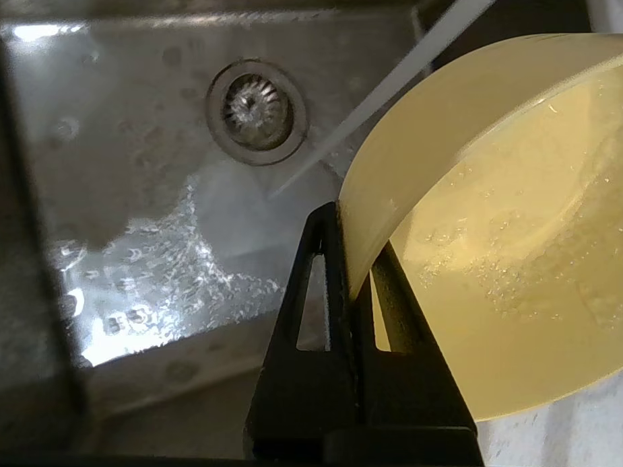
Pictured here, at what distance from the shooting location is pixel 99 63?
16.62 inches

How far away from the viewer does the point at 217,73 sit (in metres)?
0.469

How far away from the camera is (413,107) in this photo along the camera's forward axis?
10.9 cm

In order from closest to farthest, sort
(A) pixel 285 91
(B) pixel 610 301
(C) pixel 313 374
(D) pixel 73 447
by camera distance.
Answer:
(C) pixel 313 374
(B) pixel 610 301
(D) pixel 73 447
(A) pixel 285 91

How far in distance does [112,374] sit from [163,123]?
0.835 ft

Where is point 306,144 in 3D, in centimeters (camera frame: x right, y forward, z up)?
(-0.7, 50.5, 10.2)

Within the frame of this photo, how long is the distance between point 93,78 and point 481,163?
15.80 inches

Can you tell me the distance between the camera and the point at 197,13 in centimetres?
44.6

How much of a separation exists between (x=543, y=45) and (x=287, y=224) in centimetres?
40.1

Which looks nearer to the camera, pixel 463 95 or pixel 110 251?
pixel 463 95

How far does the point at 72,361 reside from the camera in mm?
396

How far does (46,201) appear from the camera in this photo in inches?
15.65

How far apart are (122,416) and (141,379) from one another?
3.7cm

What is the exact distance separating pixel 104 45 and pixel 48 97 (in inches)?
2.99

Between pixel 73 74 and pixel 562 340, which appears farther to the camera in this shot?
pixel 73 74

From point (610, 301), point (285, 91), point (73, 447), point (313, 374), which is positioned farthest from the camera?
point (285, 91)

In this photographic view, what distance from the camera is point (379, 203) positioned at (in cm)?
9.8

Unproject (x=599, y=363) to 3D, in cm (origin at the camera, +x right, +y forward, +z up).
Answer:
(9.9, 15.2, -4.5)

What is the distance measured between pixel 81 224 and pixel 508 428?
1.341ft

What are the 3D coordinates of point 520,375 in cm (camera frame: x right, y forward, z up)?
(7.5, 15.9, -5.1)

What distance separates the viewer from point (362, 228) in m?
0.103

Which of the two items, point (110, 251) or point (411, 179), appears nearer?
point (411, 179)

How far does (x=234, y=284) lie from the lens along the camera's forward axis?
46.2cm
